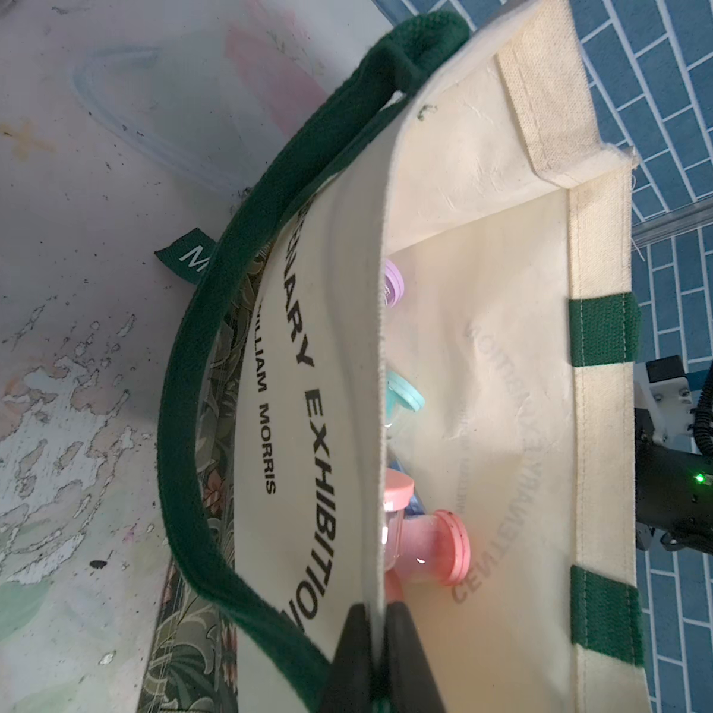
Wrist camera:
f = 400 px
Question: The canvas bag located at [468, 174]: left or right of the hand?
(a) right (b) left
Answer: (a) right

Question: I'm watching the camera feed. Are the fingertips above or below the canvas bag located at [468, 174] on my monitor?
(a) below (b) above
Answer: (a) below

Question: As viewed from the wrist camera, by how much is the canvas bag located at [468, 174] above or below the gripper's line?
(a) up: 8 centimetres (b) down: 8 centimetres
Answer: (a) up: 8 centimetres

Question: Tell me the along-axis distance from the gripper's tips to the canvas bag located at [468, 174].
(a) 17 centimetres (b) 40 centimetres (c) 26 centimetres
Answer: (a) 17 centimetres

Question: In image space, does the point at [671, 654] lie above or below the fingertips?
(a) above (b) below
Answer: (b) below

